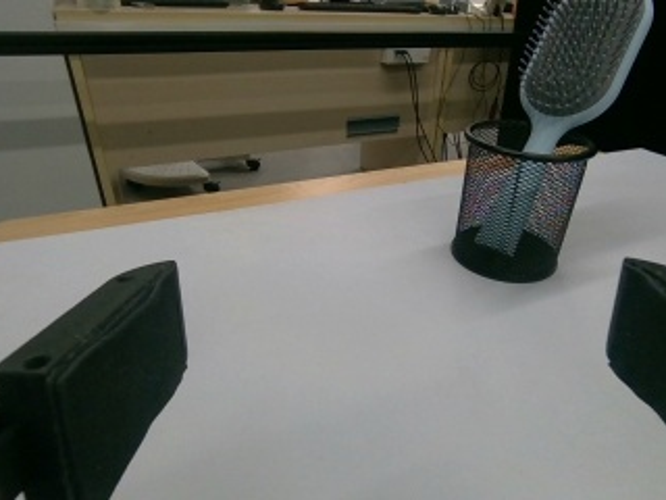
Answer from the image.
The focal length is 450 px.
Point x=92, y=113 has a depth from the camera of 1254 mm.
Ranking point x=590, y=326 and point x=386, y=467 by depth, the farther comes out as point x=590, y=326.
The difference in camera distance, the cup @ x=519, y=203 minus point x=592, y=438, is 88 mm.
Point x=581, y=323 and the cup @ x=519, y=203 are 88 mm apart.
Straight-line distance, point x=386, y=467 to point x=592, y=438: 102 mm.
